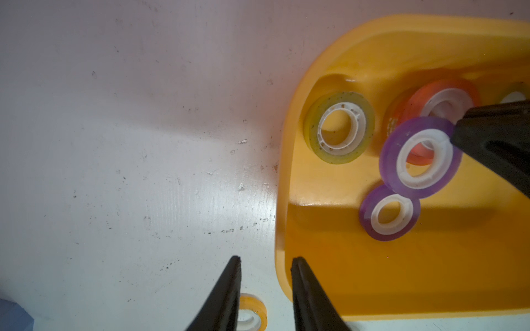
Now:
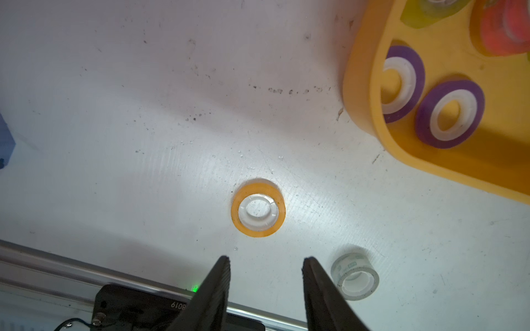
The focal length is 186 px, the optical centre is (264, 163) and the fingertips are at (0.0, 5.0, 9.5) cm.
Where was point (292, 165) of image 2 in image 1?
[262, 278]
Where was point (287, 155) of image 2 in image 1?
[254, 272]
